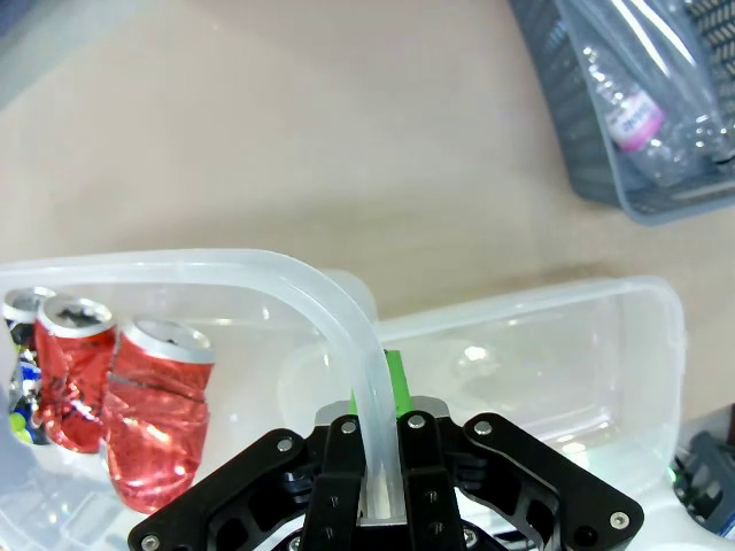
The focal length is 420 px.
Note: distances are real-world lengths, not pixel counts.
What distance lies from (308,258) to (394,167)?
11.5cm

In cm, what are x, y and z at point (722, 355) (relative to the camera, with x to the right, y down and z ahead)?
(40.2, 8.1, 34.2)

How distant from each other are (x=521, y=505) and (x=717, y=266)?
0.409 meters

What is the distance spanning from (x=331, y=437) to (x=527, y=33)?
0.356 m

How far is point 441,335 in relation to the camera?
0.383 meters

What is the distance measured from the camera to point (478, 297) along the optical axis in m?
0.370

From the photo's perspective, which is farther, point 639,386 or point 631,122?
point 639,386

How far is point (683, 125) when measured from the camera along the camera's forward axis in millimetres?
298

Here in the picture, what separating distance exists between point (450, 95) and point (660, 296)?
0.282 meters

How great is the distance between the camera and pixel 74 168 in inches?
15.79

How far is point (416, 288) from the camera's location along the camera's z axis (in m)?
0.376

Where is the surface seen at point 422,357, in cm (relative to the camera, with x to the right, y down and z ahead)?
(5.1, 7.0, 39.0)

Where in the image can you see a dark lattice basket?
[574, 126]

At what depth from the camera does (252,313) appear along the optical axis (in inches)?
15.18

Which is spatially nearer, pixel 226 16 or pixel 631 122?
pixel 631 122

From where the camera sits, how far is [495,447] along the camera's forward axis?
9.6 centimetres

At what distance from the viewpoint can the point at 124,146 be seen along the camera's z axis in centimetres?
38.5

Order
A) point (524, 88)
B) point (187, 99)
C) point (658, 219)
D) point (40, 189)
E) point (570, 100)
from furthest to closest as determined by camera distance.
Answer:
1. point (40, 189)
2. point (187, 99)
3. point (524, 88)
4. point (570, 100)
5. point (658, 219)
